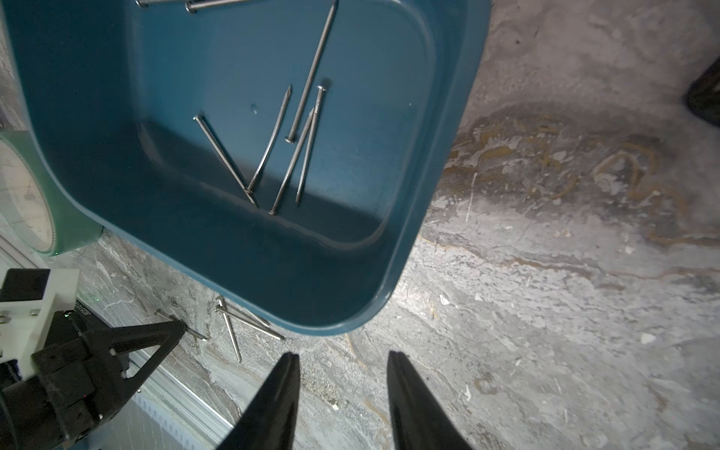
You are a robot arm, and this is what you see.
Q: Measured only along the gripper's pointing direction, how far away from the fingertips is the nail at (286, 99) (mm)?
A: 119 mm
Q: How far to the side of the end effector does the nail at (286, 99) lie (mm)?
A: 43 mm left
Q: Up or down from the gripper's aim in the wrist cam: how far to the nail at (286, 99) (mm)?
A: 82 mm up
